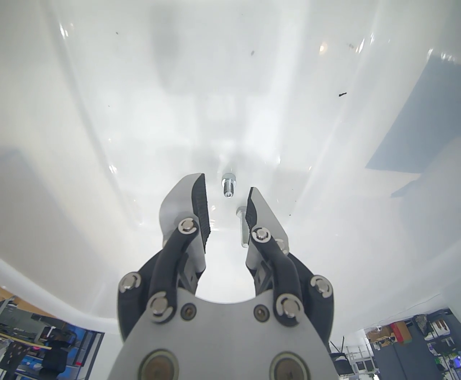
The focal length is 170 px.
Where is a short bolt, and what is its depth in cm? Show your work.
Pixel: (228, 182)
Endpoints: (228, 172), (228, 197)
Size in the image = 197 - 172 = 25 px
Physical size ≈ 2.1 cm
Distance from the camera = focal length · physical size / size in the image = 170 · 2.1 / 25 = 14.3 cm
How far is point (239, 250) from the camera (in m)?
0.222
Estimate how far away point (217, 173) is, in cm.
14.5
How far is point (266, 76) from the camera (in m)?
0.099
